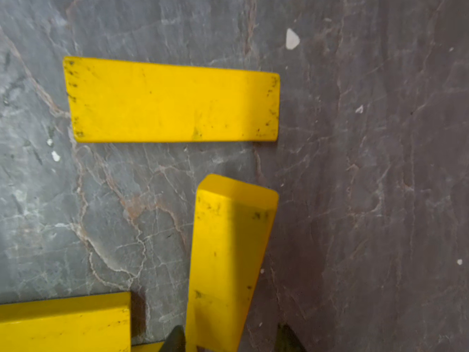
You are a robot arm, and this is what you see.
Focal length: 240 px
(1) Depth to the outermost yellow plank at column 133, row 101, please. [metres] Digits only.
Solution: 0.097
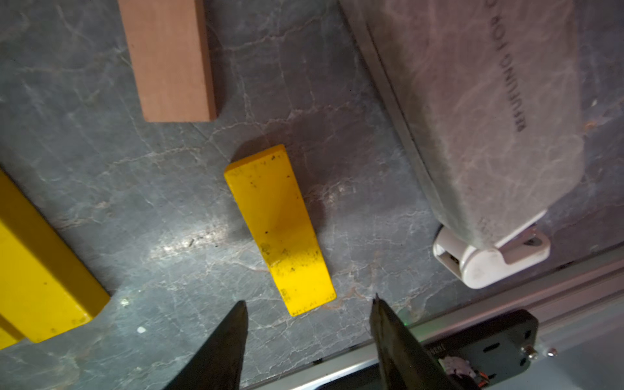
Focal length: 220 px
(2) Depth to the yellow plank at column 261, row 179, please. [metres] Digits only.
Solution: 0.101
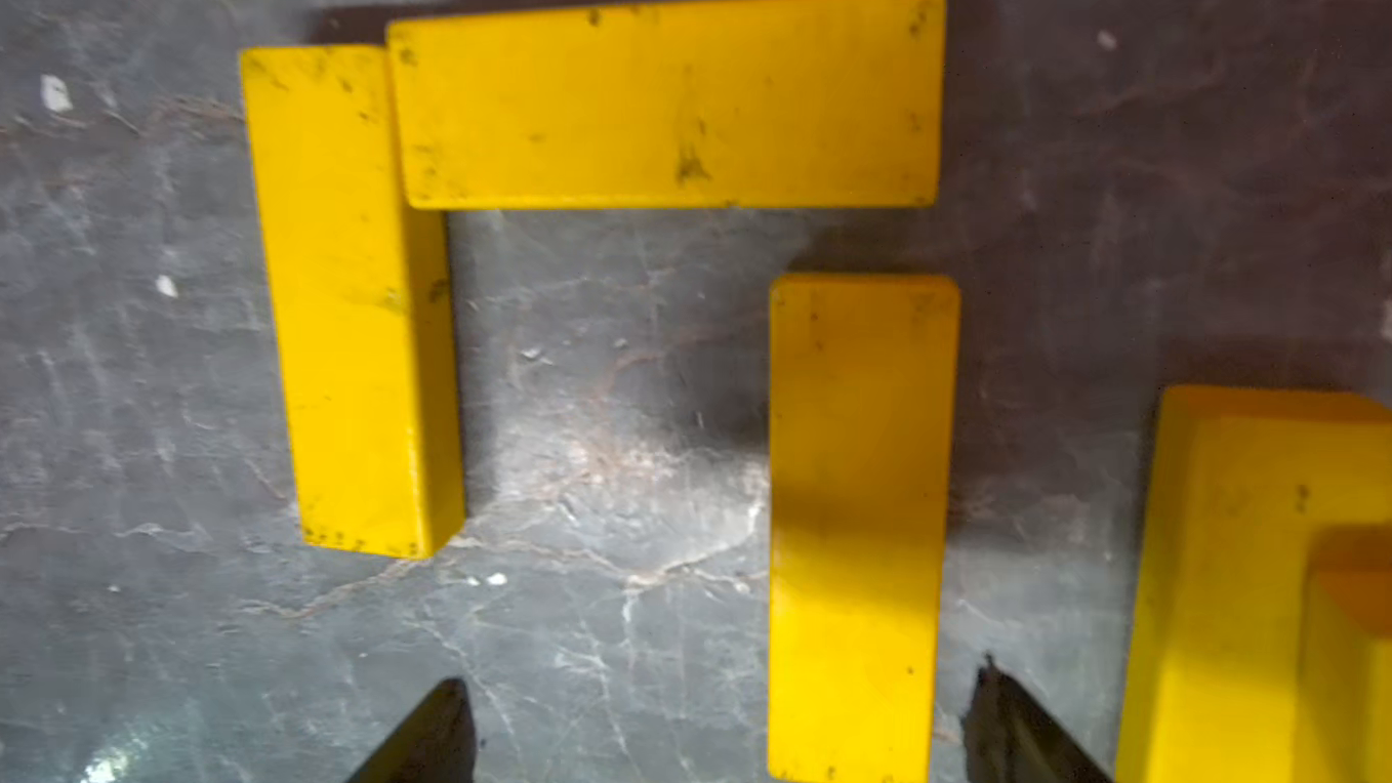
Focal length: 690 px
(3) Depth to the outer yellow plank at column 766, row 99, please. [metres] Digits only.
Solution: 0.109
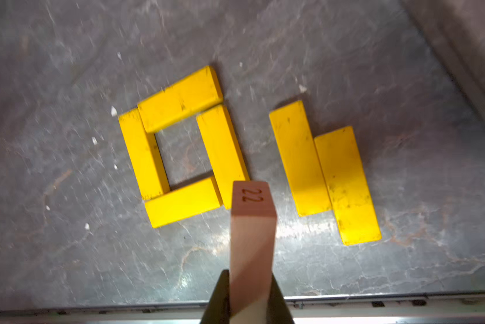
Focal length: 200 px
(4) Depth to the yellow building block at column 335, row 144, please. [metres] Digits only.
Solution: 0.162
